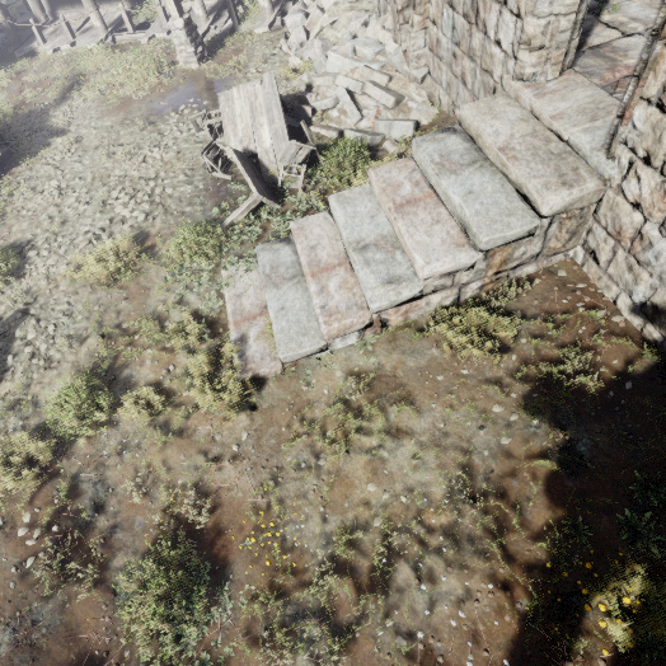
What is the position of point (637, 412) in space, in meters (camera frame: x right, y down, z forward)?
(3.34, 0.87, 4.64)

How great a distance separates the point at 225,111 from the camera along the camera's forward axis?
928 centimetres

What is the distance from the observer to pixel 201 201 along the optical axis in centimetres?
868

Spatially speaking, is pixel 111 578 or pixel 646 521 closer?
pixel 646 521

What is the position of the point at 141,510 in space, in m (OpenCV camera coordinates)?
(-2.74, 2.52, 5.67)

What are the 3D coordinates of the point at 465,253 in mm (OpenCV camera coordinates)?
(1692, -1022, 5310)

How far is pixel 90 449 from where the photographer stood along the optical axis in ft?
19.6

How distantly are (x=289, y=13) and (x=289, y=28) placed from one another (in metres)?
1.55

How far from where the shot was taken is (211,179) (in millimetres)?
9069

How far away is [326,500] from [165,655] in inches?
103

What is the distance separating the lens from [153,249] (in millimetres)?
8059

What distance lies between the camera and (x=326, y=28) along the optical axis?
36.8ft

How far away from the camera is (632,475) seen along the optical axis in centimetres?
436

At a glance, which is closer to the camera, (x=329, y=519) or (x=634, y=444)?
(x=634, y=444)

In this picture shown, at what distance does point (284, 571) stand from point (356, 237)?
4644 mm

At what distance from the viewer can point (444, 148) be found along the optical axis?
6113 millimetres

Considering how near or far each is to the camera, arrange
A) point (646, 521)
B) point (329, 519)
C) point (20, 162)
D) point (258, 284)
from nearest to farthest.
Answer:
point (646, 521) < point (329, 519) < point (258, 284) < point (20, 162)

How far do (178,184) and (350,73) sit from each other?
474cm

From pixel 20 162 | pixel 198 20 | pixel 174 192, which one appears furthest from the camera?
pixel 198 20

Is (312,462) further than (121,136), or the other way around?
(121,136)

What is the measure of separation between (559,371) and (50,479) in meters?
7.10

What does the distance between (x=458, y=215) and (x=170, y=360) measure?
4912 mm

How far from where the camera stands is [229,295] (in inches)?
277
